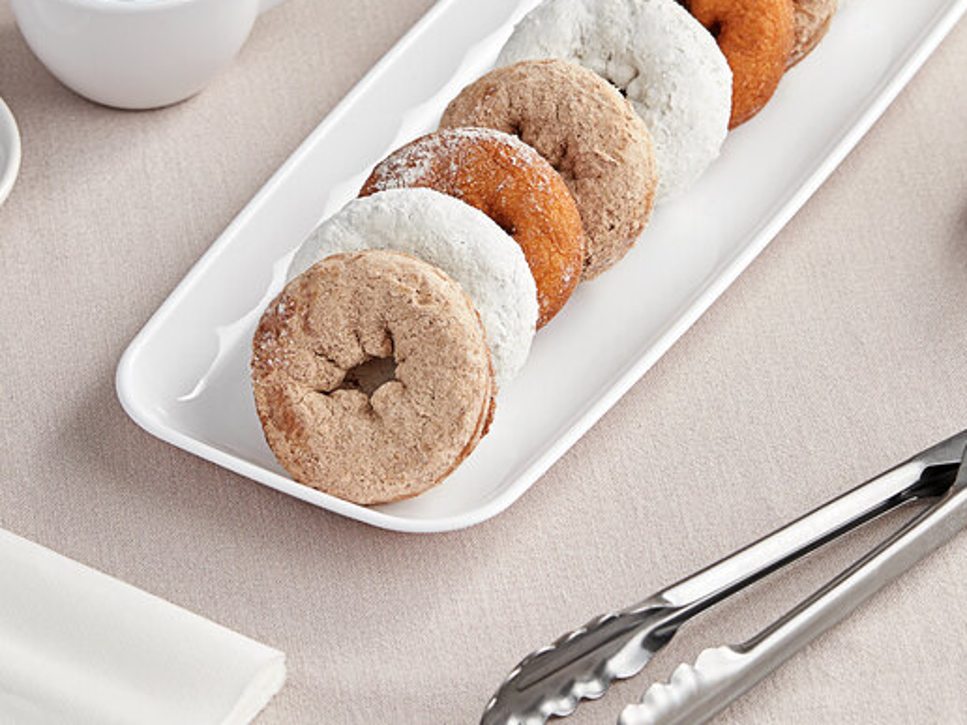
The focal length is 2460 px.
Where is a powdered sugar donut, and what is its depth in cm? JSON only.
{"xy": [448, 253], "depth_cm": 76.8}
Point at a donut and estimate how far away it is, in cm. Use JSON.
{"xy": [371, 377], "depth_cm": 76.1}
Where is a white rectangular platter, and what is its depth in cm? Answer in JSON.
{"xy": [679, 233], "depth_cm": 86.2}
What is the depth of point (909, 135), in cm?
90.4
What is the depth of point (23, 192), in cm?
87.0
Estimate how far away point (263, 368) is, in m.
0.76
